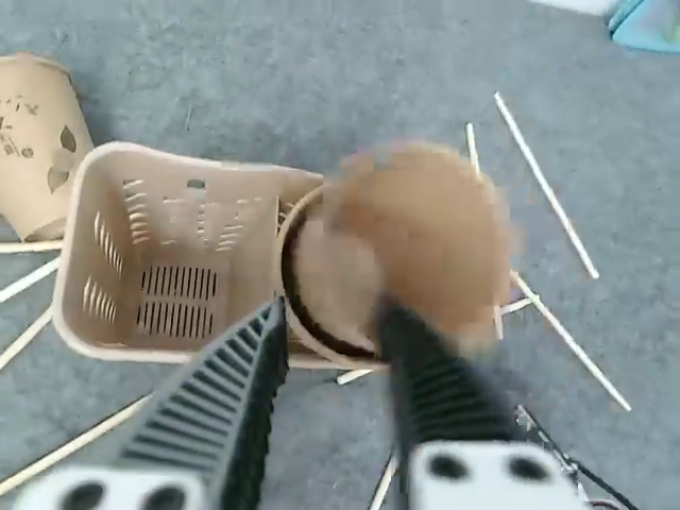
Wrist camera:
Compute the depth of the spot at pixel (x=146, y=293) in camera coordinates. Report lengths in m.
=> Approx. 0.315 meters.
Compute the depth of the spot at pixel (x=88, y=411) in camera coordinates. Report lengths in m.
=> Approx. 0.289 meters.
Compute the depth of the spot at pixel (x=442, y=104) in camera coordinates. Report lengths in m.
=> Approx. 0.445 meters.
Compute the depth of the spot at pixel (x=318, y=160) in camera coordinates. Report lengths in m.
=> Approx. 0.391 meters.
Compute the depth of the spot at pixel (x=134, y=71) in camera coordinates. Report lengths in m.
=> Approx. 0.364 meters.
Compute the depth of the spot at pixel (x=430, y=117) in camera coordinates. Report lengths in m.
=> Approx. 0.438 meters.
